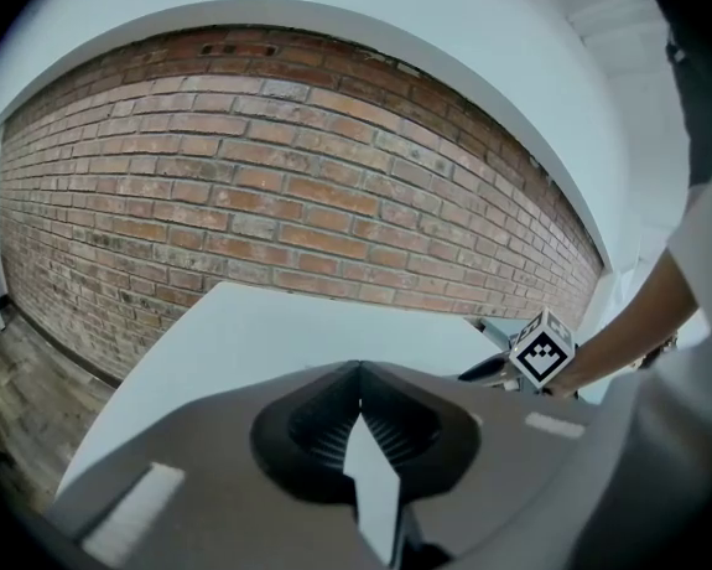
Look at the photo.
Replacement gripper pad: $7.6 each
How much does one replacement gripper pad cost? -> $7.6
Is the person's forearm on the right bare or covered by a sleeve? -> Mostly bare
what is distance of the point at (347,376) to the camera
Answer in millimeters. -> 94
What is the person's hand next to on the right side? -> The hand is next to a cube with black and white markers on it.
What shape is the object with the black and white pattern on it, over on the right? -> It is shaped like a cube.
